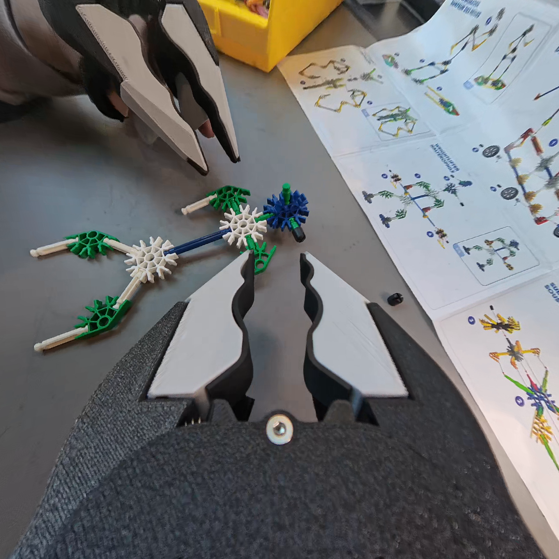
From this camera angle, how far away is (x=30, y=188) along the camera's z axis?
8.07 inches

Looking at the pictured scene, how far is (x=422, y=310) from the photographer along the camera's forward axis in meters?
0.19

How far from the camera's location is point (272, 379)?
16.4 centimetres

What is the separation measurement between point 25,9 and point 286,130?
0.21 meters

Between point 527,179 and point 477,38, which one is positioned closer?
point 527,179

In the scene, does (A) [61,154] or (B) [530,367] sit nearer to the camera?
(B) [530,367]

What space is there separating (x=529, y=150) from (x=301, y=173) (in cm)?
24.2

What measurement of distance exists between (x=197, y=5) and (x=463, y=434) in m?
0.28

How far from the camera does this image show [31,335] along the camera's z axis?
0.16 meters

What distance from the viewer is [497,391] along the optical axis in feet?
0.57

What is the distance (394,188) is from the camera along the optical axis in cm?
24.4

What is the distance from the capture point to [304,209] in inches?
7.54

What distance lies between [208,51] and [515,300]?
0.32 m

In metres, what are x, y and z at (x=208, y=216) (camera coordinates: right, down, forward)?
(-0.063, -0.057, 0.211)

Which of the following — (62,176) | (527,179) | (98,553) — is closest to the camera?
(98,553)

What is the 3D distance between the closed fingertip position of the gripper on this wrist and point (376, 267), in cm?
10.1

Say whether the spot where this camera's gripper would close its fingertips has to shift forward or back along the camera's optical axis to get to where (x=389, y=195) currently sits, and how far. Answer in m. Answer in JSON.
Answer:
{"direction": "forward", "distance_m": 0.087}

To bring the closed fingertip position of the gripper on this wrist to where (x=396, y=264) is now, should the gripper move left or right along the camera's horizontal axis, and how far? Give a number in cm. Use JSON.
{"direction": "right", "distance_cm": 10.4}

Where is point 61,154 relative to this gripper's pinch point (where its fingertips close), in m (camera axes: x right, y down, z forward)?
(-0.207, -0.104, 0.070)

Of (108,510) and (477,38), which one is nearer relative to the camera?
(108,510)

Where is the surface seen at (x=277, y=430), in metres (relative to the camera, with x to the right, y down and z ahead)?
(-0.001, 0.035, 0.055)

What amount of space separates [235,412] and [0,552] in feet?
0.43

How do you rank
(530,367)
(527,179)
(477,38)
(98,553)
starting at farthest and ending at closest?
(477,38) > (527,179) > (530,367) > (98,553)

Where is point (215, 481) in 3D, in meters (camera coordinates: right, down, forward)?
(-0.012, 0.038, 0.044)

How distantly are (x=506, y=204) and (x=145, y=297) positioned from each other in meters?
0.36

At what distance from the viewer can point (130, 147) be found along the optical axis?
0.23 m

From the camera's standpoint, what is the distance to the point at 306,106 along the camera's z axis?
0.28 m
